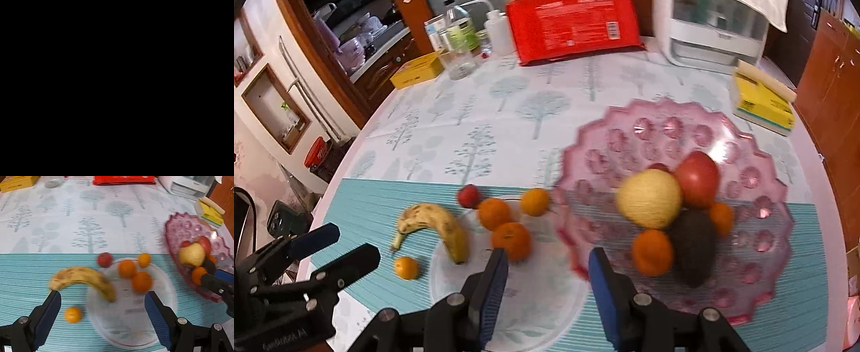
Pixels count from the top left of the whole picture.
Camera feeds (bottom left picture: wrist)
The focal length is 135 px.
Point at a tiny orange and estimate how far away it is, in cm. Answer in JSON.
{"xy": [73, 314], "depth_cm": 21.3}
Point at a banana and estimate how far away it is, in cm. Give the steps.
Location: (82, 278)
Opposite edges: (53, 275), (113, 287)
Span in the image = √((113 − 53)² + (287 − 275)²) = 61 px
Physical span ≈ 12.1 cm
Depth = focal length × physical span ÷ span in the image = 135 × 12.1 ÷ 61 = 26.8 cm
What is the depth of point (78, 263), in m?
0.30
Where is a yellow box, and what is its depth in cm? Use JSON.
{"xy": [19, 179], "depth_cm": 43.6}
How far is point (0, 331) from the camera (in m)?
0.06
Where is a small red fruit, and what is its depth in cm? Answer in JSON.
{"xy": [104, 259], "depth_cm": 28.2}
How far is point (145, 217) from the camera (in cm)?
40.4
